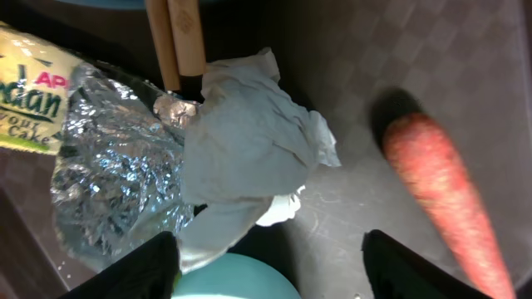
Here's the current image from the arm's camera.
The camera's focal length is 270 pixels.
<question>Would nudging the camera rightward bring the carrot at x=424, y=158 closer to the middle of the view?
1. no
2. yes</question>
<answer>2.</answer>
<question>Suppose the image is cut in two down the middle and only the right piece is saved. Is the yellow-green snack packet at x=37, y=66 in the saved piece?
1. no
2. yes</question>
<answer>1.</answer>
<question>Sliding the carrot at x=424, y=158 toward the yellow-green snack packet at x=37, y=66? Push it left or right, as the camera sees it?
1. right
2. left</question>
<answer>2.</answer>
